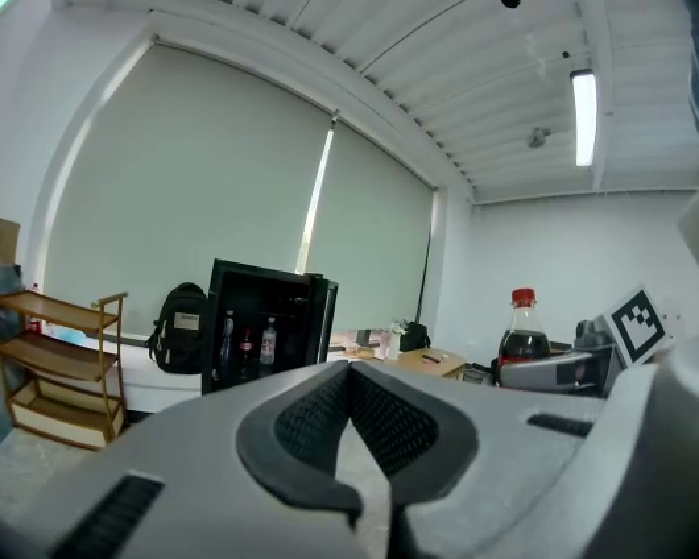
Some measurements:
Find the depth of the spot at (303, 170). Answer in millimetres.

1491 mm

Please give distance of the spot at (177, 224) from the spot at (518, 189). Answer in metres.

4.335 m

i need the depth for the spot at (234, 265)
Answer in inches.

23.8 in

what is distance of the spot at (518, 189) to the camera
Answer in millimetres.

2506 mm

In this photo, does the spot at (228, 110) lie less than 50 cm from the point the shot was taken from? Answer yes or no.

No

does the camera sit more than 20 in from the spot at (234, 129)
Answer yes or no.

Yes

